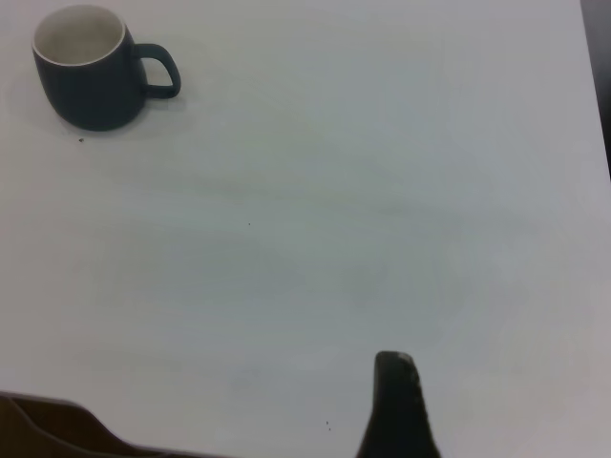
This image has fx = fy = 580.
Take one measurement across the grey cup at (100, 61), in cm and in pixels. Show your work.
Real size ≈ 9.8 cm
Endpoints: (45, 94), (134, 42)
Size in the image = √((134 − 45)² + (94 − 42)²) = 103 px
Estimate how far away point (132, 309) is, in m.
0.49
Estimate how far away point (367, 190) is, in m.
0.55
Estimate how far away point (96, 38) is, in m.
0.53
